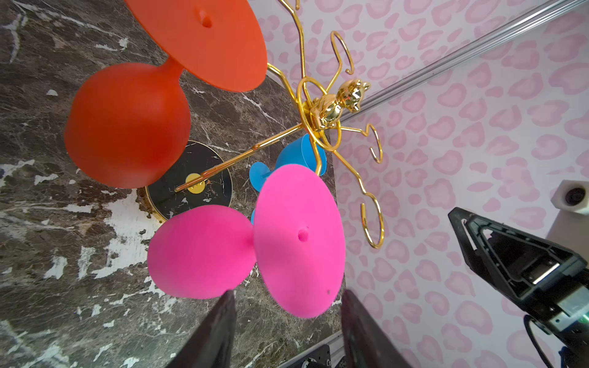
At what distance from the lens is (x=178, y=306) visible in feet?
1.073

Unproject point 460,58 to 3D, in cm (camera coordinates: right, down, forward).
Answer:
(53.1, -36.1, 63.2)

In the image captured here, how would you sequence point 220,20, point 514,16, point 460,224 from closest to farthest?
point 220,20
point 460,224
point 514,16

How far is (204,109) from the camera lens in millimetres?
444

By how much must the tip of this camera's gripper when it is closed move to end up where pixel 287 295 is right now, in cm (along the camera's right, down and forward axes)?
(0.0, -0.2, 0.1)

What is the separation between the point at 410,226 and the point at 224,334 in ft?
2.435

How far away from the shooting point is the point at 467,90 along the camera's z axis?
62.8cm

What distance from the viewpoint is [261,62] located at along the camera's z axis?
0.122 m

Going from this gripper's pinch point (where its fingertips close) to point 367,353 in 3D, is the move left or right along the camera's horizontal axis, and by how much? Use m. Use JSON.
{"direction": "right", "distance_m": 0.025}

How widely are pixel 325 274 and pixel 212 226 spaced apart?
0.097m

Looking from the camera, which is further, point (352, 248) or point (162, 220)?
point (352, 248)

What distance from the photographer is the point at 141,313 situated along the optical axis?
0.960ft

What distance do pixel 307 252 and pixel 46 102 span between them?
387 millimetres

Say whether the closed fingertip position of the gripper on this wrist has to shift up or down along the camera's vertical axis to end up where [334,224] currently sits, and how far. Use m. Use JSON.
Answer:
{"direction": "up", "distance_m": 0.025}

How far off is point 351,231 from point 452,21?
668 millimetres

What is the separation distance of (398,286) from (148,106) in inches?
30.93

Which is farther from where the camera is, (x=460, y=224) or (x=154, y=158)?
(x=460, y=224)

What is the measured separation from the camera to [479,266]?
0.256m

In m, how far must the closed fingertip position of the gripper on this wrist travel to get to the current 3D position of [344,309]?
0.025

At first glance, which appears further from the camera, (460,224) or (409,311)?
(409,311)

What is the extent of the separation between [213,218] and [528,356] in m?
0.763

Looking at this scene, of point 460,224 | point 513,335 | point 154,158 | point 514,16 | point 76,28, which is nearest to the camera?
point 154,158

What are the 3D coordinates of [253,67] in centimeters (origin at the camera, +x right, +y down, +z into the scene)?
(-2.0, -6.2, 11.7)

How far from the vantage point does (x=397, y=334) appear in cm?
64.8

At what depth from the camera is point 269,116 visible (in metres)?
0.595

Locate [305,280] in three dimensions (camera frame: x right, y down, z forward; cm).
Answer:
(0.9, 4.7, 10.8)

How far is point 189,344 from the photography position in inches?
2.54
